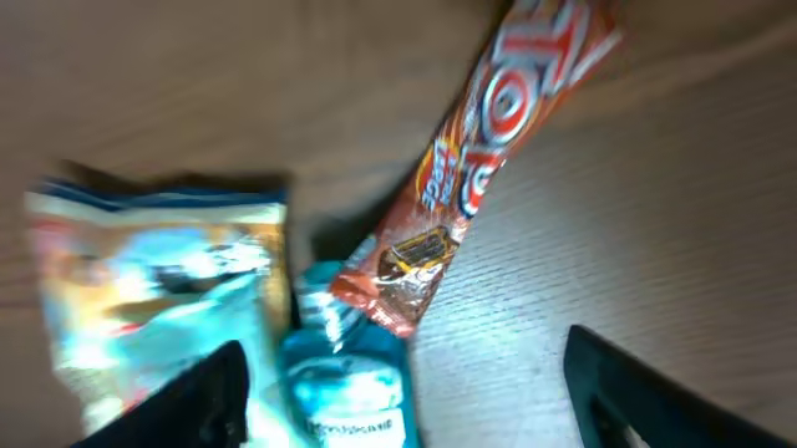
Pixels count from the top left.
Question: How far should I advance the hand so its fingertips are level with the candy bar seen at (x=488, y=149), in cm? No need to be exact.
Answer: 10 cm

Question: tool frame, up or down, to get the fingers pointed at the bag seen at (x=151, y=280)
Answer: down

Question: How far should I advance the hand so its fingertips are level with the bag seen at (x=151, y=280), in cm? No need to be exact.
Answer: 9 cm

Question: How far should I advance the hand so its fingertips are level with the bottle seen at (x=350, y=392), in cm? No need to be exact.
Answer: 8 cm

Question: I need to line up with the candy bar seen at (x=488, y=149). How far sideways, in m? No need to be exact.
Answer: right by 0.04 m

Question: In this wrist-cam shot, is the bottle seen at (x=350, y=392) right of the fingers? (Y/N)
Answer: N

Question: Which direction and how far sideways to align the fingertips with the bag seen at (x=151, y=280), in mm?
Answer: left by 119 mm

